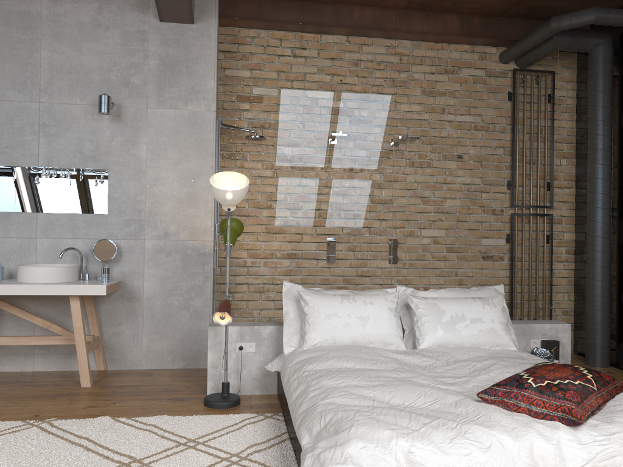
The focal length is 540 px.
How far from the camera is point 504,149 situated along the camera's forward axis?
442 centimetres

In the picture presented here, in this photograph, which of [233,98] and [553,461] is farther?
[233,98]

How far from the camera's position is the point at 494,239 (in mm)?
4399

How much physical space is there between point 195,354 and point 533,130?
11.2 ft

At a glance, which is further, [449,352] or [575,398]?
[449,352]

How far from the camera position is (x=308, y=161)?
418 cm

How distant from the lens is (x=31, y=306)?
176 inches

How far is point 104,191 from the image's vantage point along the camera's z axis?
179 inches

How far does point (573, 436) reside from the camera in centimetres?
211

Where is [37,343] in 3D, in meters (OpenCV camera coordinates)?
(-2.14, 0.86, 4.21)

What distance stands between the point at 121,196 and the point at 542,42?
3.76 metres

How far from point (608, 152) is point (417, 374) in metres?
3.32

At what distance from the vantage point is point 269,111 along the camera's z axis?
163 inches

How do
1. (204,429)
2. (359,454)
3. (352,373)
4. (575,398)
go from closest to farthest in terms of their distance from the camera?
(359,454) → (575,398) → (352,373) → (204,429)

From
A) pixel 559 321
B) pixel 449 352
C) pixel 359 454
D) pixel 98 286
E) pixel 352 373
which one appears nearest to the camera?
pixel 359 454

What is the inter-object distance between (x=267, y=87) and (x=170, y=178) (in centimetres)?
120

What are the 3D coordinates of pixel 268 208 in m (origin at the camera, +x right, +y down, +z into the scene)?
(-0.33, -0.19, 4.13)

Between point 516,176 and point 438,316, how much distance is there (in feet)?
4.92

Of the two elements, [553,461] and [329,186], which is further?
[329,186]

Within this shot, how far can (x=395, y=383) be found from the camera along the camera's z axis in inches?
106

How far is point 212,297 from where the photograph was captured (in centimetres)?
406

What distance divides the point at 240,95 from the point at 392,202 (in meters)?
1.44

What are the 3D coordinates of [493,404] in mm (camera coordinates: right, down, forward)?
(808, 759, 2393)
